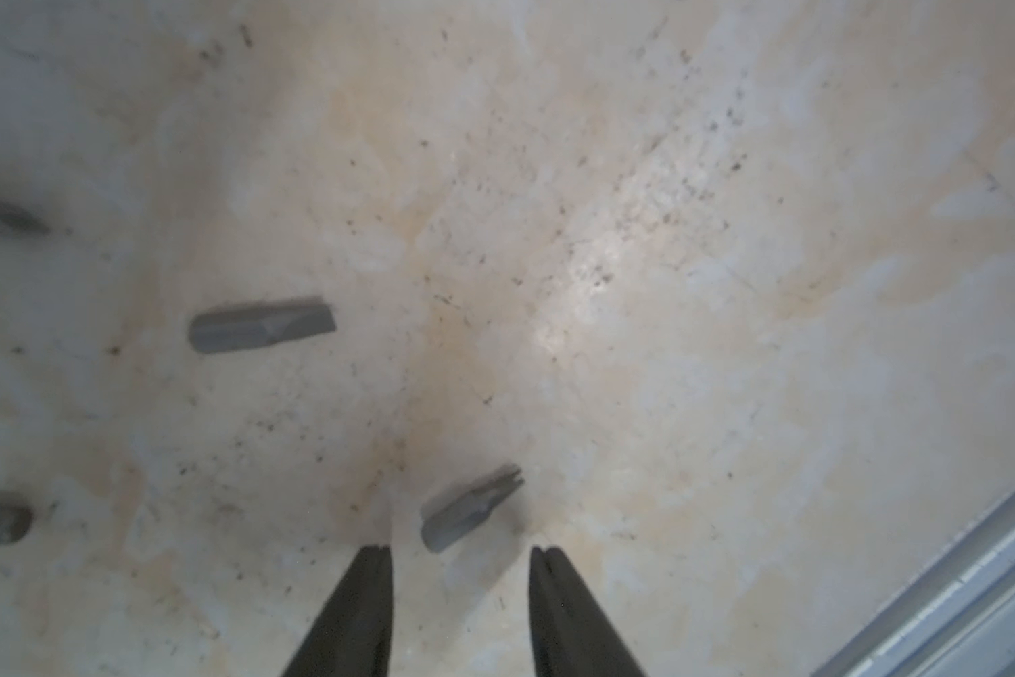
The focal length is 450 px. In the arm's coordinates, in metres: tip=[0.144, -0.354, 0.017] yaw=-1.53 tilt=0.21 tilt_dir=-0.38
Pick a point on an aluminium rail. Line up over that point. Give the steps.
Aluminium rail: at (976, 611)
Spot straight below the gripper: (442, 550)
Offset right in the image ≈ 0.139 m
Offset up in the image ≈ -0.032 m
Image right, in the arm's axes = (cos(yaw), sin(yaw)) = (cos(-1.53), sin(-1.53)) = (0.041, -0.999)
Image up, in the arm's axes = (-sin(yaw), cos(yaw)) = (0.999, 0.041)
Move = offset right × image right + offset up × image up = 0.139 × (0.041, -0.999) + (-0.032) × (0.999, 0.041) = (-0.026, -0.140) m
Goal = tip + move = (0.144, -0.354) + (-0.026, -0.140) = (0.118, -0.494) m
Length of the move = √((-0.026)² + (-0.140)²) = 0.142 m
Lined up to begin with (within 0.02 m)? 0.142 ≥ 0.02, so no
